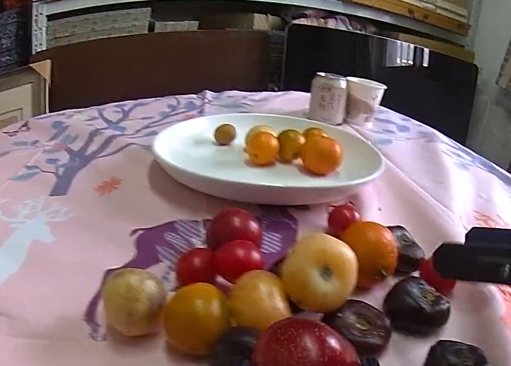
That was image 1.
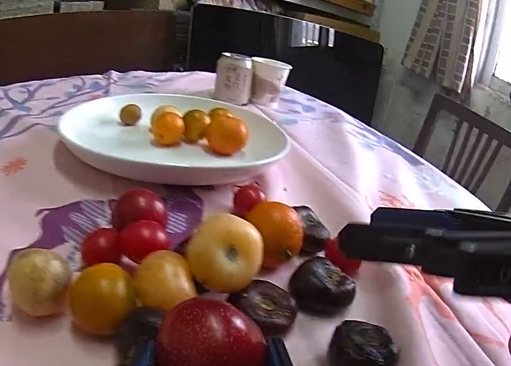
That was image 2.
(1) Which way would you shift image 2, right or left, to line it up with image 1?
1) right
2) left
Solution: 1
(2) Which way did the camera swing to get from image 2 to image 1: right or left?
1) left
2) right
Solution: 1
